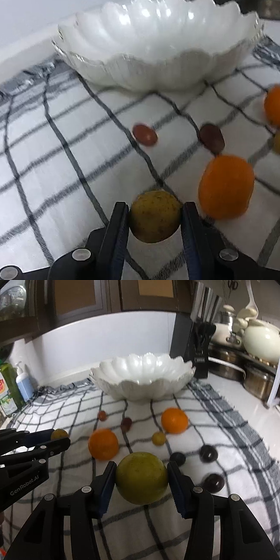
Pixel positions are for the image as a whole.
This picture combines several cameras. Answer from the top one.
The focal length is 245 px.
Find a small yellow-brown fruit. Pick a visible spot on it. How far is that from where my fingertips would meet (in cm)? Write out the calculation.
Where the fingertips would meet: pixel (154, 210), depth ≈ 13.1 cm
Small yellow-brown fruit: pixel (155, 215), depth ≈ 10.8 cm
Ahead = object depth - fingertip depth = 10.8 - 13.1 = -2.3 cm
Right of the fingertips ≈ 0.1 cm
Down from the fingertips ≈ -0.4 cm
Straight-line distance = √(ahead² + right² + down²) = √((-2.3)² + 0.1² + (-0.4)²) = 2.3 cm
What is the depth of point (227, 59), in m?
0.231
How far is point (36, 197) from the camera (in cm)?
19.5
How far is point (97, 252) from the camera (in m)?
0.076
